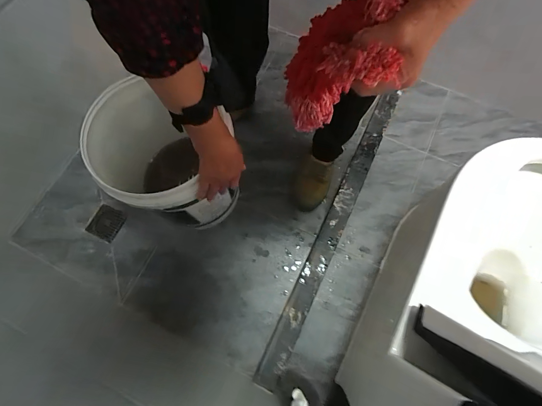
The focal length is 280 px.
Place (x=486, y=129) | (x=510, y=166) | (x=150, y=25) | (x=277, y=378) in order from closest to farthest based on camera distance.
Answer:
(x=150, y=25)
(x=510, y=166)
(x=277, y=378)
(x=486, y=129)

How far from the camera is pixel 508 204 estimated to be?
0.58 metres

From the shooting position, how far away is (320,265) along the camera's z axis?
0.78 metres

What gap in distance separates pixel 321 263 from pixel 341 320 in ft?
0.52

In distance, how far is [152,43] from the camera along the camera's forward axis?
0.27m

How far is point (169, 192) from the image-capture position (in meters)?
0.54

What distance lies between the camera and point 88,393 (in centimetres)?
71.7

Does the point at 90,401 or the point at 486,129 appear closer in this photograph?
the point at 90,401

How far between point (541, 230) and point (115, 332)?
3.369 ft

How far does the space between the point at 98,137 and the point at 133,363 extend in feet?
1.90

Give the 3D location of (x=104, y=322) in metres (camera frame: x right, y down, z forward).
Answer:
(-0.436, 0.314, 0.745)

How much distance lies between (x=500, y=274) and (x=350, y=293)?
34.0 centimetres

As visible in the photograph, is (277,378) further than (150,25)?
Yes

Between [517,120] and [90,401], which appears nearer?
[90,401]

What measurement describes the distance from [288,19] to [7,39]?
2.326 ft

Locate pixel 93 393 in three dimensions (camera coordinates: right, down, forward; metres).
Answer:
(-0.453, 0.486, 0.723)

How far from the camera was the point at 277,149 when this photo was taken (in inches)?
37.91

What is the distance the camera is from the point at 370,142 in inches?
35.38

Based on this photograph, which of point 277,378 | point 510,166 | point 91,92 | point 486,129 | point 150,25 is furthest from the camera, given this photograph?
point 486,129

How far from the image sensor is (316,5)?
2.756 feet

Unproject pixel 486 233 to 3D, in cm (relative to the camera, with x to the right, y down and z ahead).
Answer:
(44.5, 6.3, 58.8)

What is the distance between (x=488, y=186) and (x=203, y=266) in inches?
28.45

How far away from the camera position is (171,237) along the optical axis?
2.760 ft
